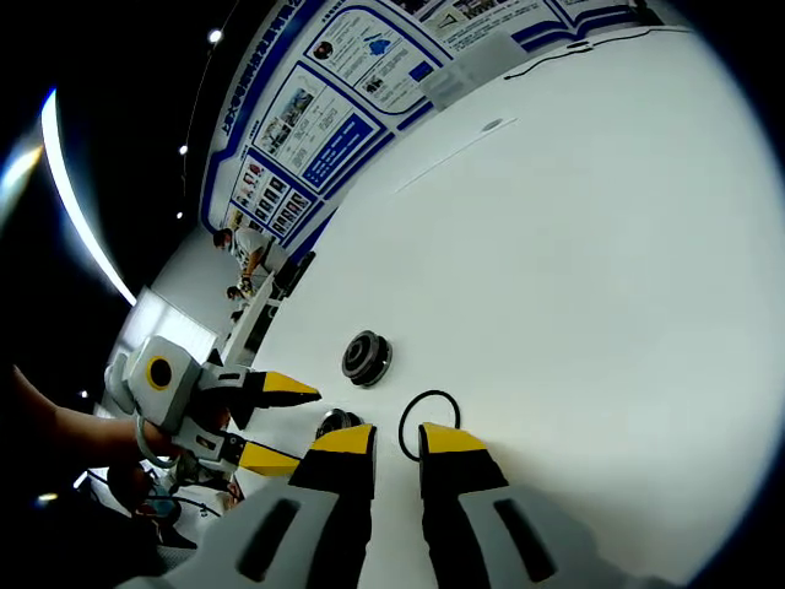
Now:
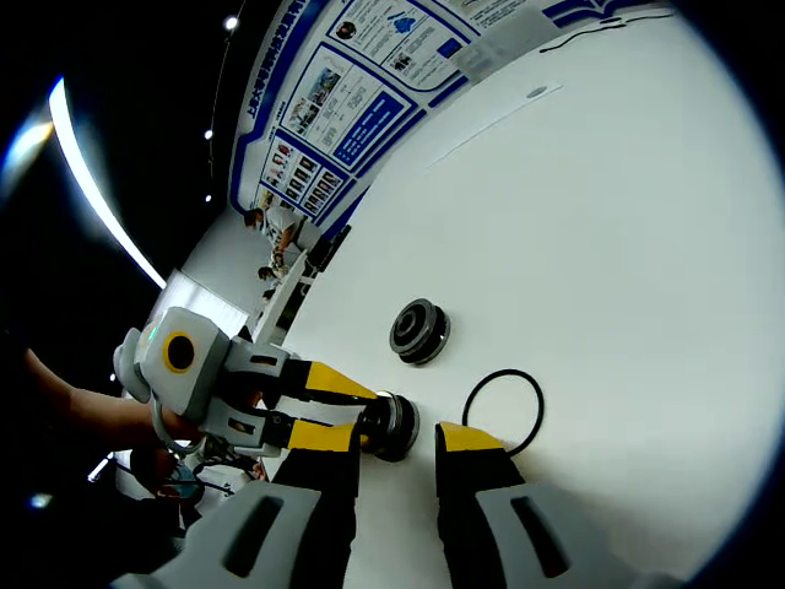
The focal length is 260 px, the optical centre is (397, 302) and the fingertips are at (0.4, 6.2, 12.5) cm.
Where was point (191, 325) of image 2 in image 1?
[169, 351]
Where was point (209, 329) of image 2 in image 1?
[183, 356]
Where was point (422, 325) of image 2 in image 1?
[367, 353]
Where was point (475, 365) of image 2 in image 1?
[409, 386]
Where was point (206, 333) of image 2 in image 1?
[181, 359]
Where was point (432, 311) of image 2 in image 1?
[375, 340]
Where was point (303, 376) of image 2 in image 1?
[261, 383]
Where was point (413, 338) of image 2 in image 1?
[360, 364]
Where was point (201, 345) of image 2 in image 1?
[177, 368]
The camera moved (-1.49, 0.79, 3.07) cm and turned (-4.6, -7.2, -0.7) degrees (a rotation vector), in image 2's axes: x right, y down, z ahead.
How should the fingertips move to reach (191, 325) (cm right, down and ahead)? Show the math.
Same point in image 1: (169, 351)
Lens distortion: too large to triangulate
Depth by eye ≈ 13.9 cm
Right of the camera ≈ -14.3 cm
Down from the camera ≈ 1.6 cm
Offset = (right, down, depth) - fingertips = (-14.3, 1.6, 13.9) - (0.4, 6.2, 12.5) = (-14.7, -4.6, 1.4) cm
Between the fingers? no
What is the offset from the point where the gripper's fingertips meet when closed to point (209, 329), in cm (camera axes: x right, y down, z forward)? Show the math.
Same point in image 1: (183, 356)
Lens distortion: too large to triangulate
Depth by eye ≈ 15.3 cm
Right of the camera ≈ -13.8 cm
Down from the camera ≈ 2.0 cm
Offset = (right, down, depth) - fingertips = (-13.8, 2.0, 15.3) - (0.4, 6.2, 12.5) = (-14.2, -4.2, 2.8) cm
Between the fingers? no
